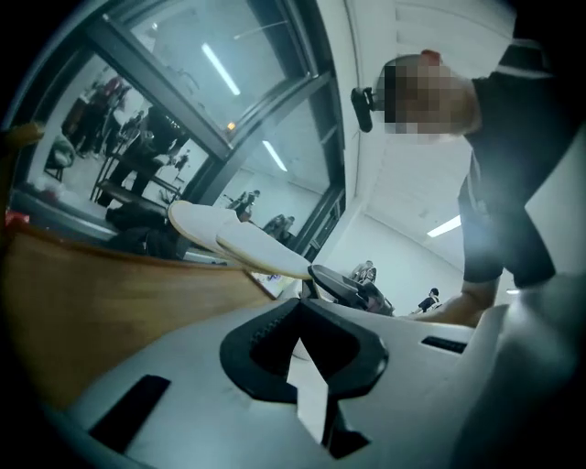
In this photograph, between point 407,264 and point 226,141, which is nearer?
point 226,141

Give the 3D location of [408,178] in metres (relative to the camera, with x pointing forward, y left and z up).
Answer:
(1.911, -1.971, 0.957)

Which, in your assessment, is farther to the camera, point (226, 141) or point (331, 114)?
point (331, 114)

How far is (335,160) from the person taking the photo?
1827 mm

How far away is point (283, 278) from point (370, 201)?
313.4 cm

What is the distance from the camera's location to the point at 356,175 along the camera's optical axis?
7.647 feet

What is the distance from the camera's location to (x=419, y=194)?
78.92 inches

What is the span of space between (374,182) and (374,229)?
1.329 meters

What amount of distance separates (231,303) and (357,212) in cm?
321.2

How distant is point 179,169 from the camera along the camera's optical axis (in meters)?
0.542

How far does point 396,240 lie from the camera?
3.162 metres

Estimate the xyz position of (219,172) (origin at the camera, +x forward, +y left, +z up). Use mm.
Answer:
(581, 360, 289)

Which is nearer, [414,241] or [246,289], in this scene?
[246,289]

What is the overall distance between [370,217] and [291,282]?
10.259ft

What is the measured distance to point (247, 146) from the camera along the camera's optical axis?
61.4 centimetres

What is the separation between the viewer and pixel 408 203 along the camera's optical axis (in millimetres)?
2401

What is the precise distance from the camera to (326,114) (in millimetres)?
1191

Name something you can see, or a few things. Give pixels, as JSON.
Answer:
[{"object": "slipper", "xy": [248, 243]}]
